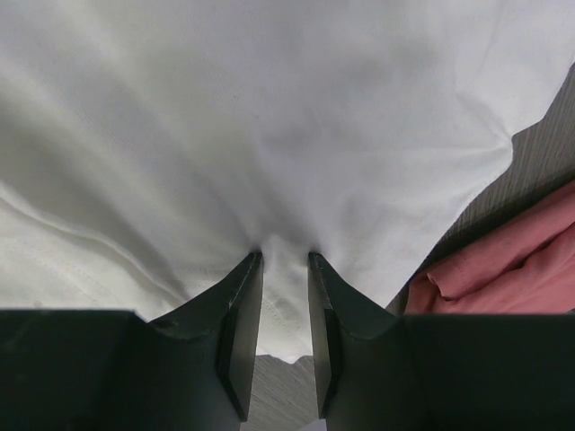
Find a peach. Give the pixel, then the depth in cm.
No peach in view
